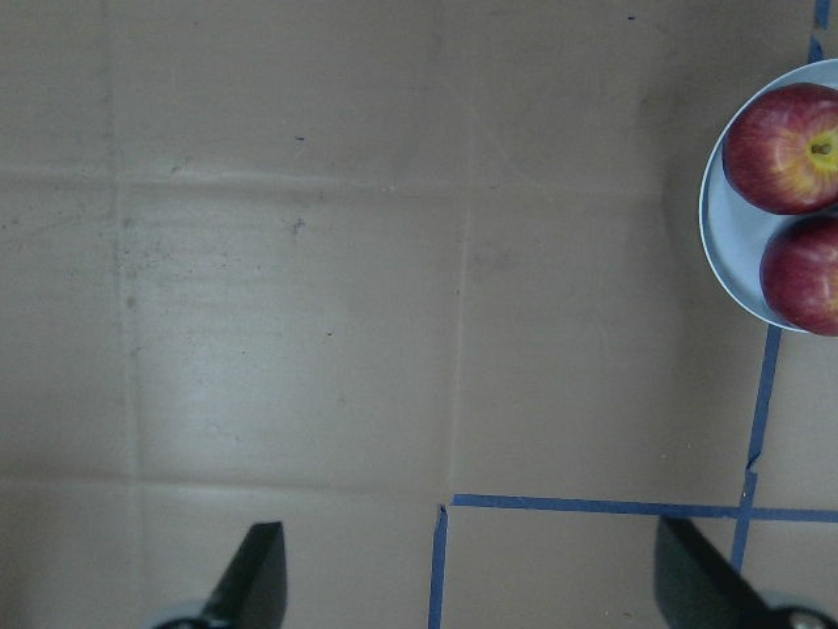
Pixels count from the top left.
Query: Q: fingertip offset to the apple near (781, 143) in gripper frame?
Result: Right by 7.7 inches, up by 5.4 inches and forward by 8.3 inches
